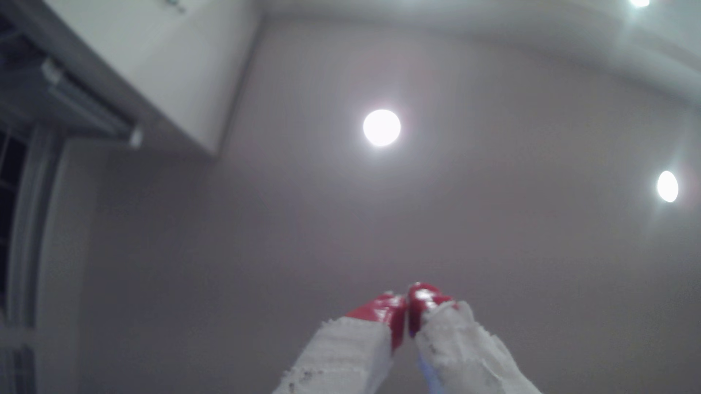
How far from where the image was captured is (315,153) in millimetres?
1121

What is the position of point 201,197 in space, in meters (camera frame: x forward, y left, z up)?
(1.111, 0.436, 0.022)

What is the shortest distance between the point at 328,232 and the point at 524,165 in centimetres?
52.9

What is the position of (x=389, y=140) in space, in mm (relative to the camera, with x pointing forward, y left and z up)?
(1123, -52, 165)

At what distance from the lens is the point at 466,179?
1105 mm

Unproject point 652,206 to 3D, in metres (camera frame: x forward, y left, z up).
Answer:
(1.084, -0.844, 0.000)

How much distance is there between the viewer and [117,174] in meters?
1.133

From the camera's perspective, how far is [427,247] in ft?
3.548

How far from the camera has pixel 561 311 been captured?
104.9 centimetres

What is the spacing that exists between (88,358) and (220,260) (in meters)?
0.608

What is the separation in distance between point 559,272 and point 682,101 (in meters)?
0.787

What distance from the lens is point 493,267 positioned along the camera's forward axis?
3.512ft

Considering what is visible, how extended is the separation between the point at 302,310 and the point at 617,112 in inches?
41.52

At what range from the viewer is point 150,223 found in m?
1.106

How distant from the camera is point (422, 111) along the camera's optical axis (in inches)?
44.61

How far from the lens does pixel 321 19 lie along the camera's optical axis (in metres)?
1.183

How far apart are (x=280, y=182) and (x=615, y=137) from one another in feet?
3.114

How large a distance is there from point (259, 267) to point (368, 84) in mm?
548
